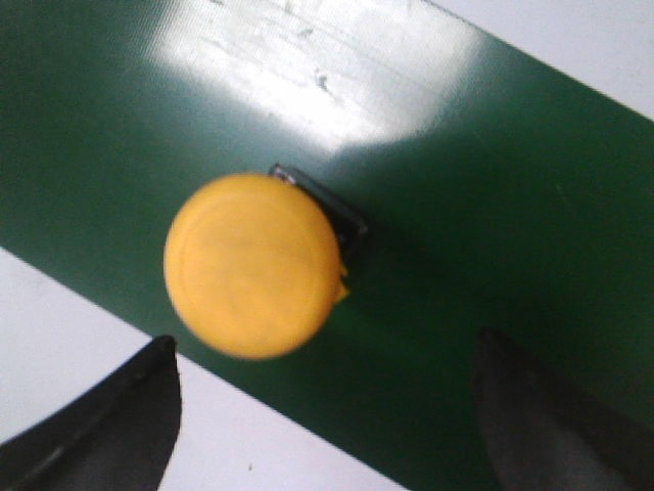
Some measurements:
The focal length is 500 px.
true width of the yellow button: 0.038 m
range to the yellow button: 0.104 m
